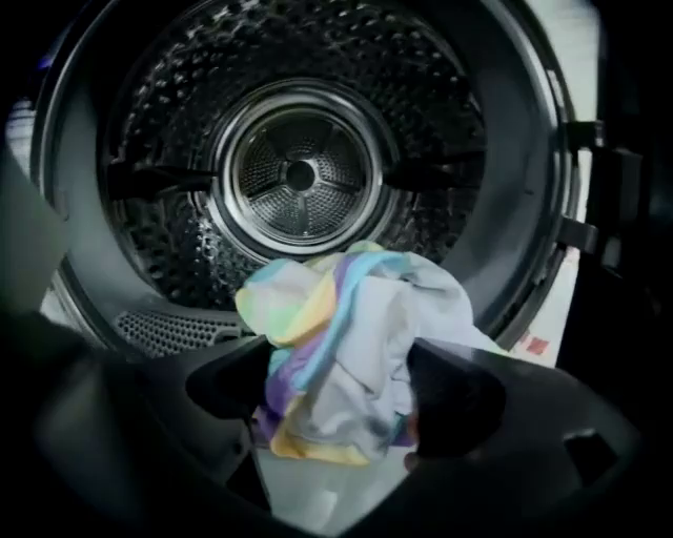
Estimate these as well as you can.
Input: Distance of the surface at (253, 229) relative to the surface at (368, 238)?
Output: around 344 millimetres
Input: The surface at (253, 229) is how far from the camera?
Output: around 427 millimetres
Input: depth of the surface at (309, 246)
Output: around 476 millimetres
